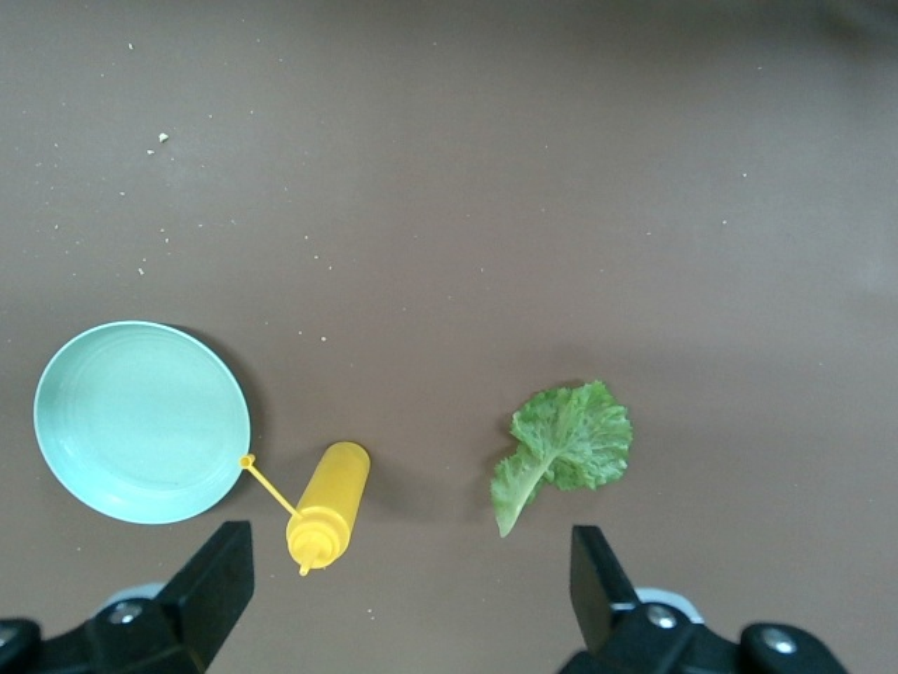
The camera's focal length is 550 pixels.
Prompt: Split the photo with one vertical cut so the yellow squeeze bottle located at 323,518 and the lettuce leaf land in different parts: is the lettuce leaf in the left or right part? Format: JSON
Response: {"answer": "right"}

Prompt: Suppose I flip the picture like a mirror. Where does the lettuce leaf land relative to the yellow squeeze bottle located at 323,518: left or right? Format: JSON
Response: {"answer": "left"}

